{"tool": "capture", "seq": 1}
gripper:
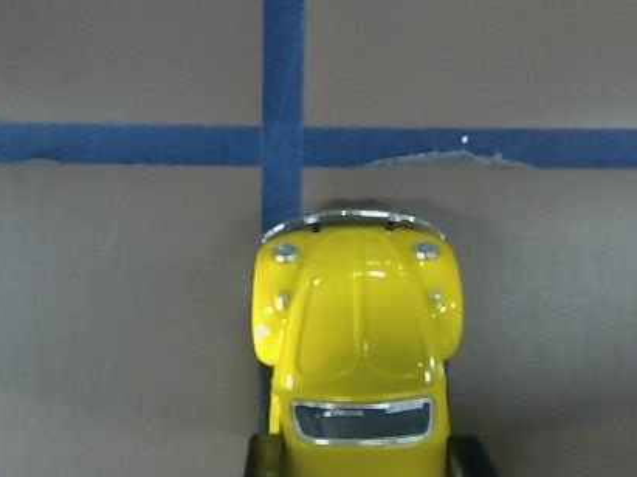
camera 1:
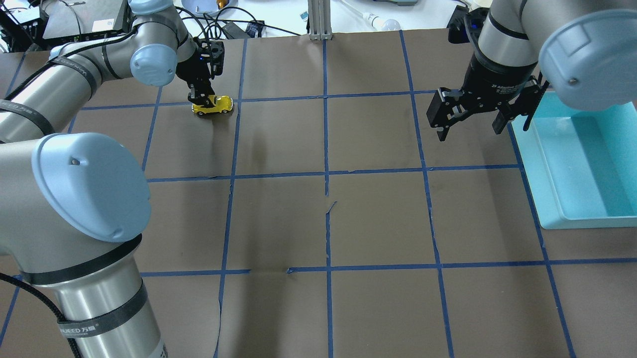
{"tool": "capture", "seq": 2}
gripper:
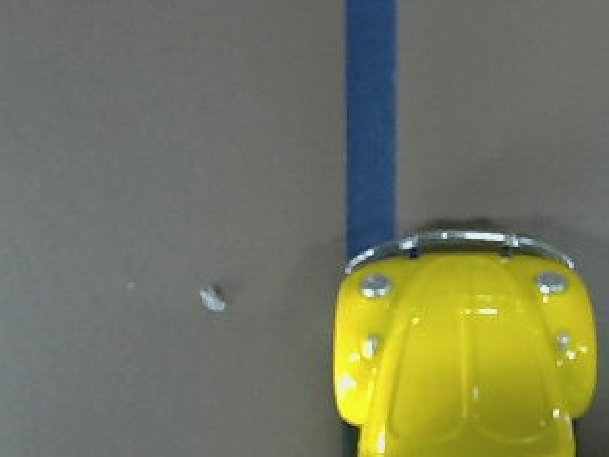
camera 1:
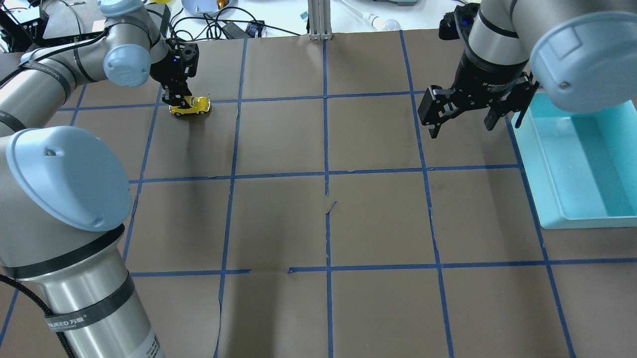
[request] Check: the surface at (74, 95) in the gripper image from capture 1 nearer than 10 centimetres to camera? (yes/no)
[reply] no
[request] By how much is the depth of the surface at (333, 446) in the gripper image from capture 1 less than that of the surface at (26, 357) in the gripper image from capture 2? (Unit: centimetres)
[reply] 4.3
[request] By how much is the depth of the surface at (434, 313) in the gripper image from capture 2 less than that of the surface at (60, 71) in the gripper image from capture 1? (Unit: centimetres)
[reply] 2.5
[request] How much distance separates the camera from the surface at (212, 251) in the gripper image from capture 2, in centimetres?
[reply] 18.3
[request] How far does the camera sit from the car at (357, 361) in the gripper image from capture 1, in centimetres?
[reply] 14.8
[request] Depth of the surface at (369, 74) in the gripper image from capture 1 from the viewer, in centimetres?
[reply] 17.5
